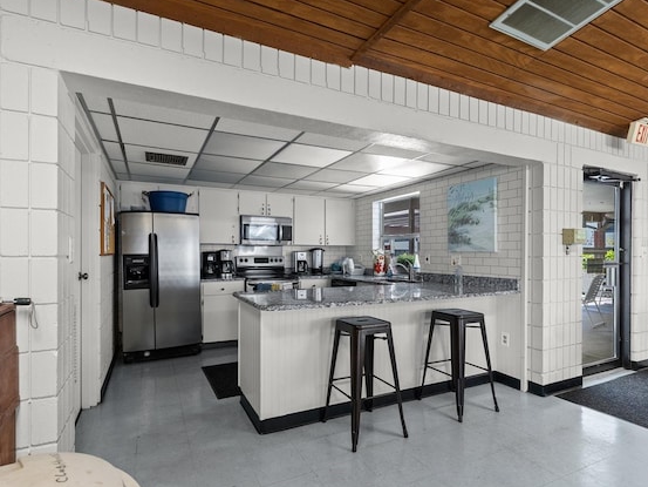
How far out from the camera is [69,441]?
163cm

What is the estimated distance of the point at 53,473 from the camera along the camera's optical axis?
755 millimetres

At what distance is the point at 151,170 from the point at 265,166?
1.35m

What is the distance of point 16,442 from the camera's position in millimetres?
1357

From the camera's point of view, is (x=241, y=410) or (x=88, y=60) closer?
(x=88, y=60)

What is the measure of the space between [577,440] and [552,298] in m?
1.20

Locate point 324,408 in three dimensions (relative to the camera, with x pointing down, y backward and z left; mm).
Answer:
(1269, -2661, 4)

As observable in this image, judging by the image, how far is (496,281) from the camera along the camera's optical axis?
357 cm

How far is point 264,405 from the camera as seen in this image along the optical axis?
2.46 metres

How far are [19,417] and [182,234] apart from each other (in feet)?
9.72

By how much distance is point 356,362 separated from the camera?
7.67ft

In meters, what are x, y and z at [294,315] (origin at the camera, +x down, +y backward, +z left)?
(0.54, -2.58, 0.22)

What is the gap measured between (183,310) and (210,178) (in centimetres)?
169

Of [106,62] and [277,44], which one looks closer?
[106,62]

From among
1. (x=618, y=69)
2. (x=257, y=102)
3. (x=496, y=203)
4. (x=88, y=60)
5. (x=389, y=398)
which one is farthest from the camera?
(x=496, y=203)

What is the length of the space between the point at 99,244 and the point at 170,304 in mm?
1463

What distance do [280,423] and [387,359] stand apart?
1.02 m

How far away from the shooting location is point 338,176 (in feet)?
14.3

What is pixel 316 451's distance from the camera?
7.33 ft

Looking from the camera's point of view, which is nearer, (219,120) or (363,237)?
(219,120)

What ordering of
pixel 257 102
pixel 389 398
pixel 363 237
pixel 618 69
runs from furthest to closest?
pixel 363 237
pixel 389 398
pixel 618 69
pixel 257 102

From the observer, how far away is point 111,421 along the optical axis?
100 inches

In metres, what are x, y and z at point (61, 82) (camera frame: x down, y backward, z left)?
(-0.72, -1.49, 1.17)
